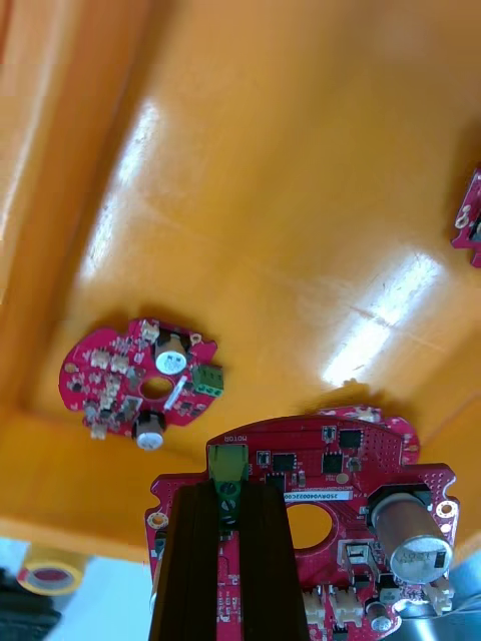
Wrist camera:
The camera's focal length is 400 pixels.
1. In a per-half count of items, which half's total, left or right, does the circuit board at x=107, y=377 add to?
left
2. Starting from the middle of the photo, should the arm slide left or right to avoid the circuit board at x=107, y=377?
right
